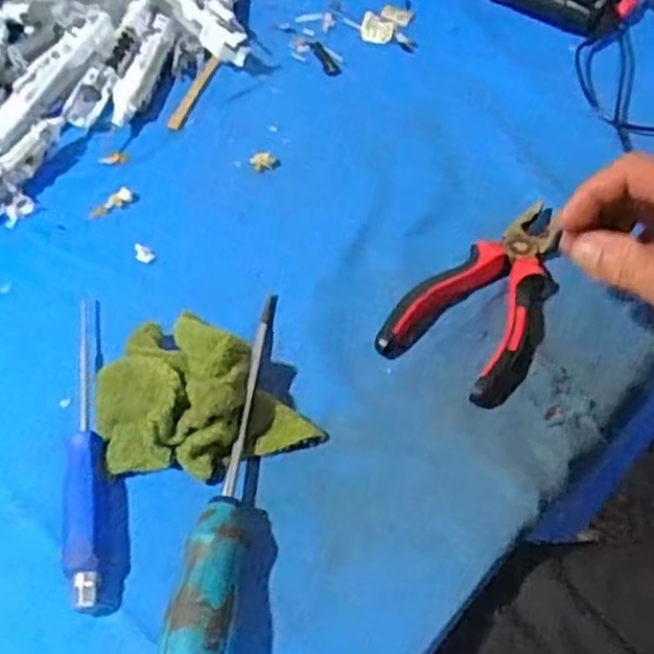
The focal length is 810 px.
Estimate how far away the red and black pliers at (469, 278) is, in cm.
47.8
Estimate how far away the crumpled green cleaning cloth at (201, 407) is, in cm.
42.0
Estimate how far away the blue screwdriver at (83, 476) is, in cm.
41.7
